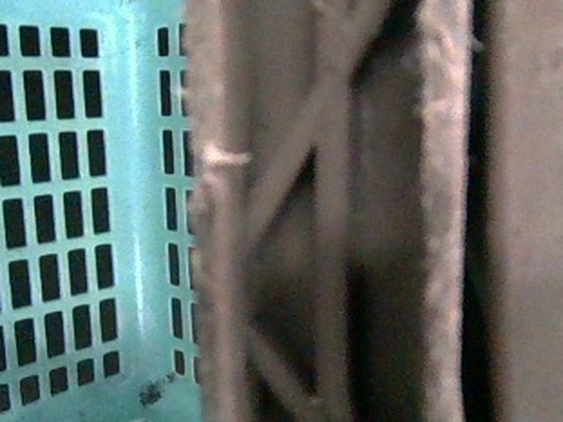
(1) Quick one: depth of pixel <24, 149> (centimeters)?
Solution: 31.9
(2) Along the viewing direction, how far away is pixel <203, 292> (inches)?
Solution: 3.0
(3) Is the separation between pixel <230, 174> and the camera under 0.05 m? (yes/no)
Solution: No.
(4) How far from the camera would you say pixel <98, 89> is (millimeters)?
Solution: 335
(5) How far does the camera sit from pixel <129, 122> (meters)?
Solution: 0.344
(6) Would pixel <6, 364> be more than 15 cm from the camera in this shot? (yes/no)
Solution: Yes.
